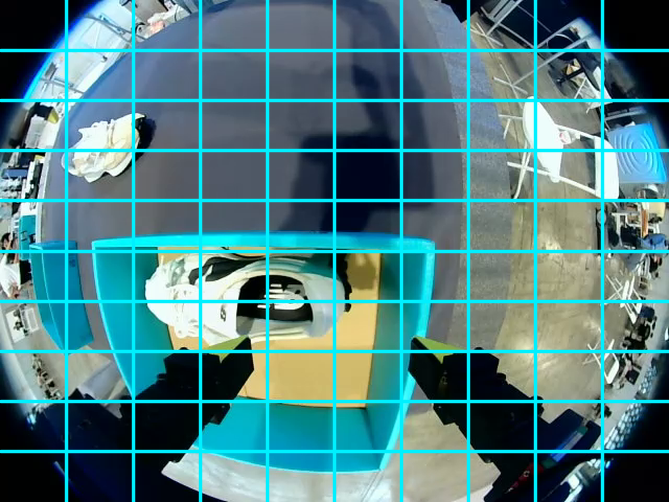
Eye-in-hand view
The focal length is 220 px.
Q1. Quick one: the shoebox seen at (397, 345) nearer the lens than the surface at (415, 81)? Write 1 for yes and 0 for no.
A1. 1

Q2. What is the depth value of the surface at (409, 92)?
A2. roughly 25.8 centimetres

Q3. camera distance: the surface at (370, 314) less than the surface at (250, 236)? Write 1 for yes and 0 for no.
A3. 0

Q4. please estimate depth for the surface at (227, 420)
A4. roughly 25.2 centimetres

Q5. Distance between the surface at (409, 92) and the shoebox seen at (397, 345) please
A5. roughly 35.1 centimetres

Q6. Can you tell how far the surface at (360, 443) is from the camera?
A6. roughly 23.3 centimetres

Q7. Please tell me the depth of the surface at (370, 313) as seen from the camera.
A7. roughly 29.4 centimetres

